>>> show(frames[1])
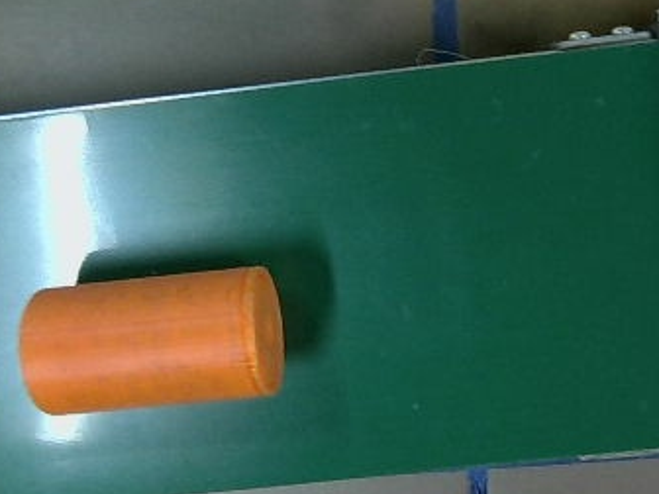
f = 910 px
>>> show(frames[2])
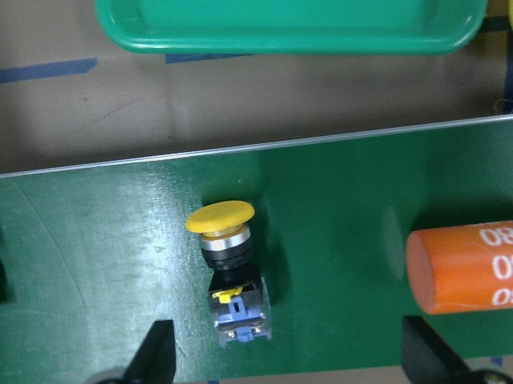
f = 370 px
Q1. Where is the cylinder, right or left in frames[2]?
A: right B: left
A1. A

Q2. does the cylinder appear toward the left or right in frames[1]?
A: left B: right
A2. A

